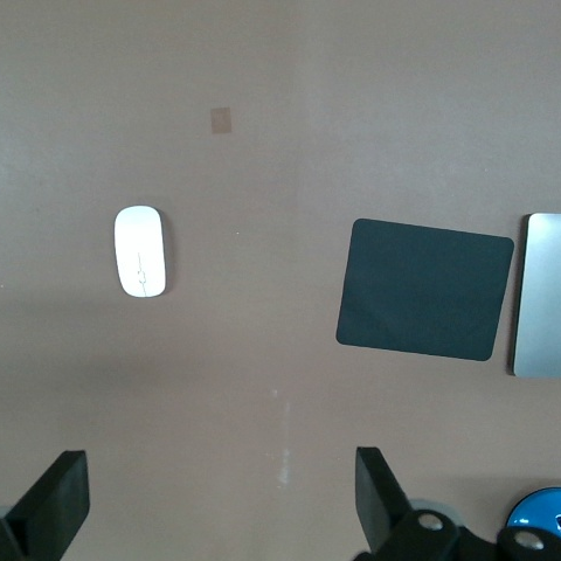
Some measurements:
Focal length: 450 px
So is the mouse located at 138,228 left of the fingers, or right of them?
=> left
how much further does the gripper need to advance to be level with the mouse located at 138,228
Give it in mm. Just the number.
=> 400
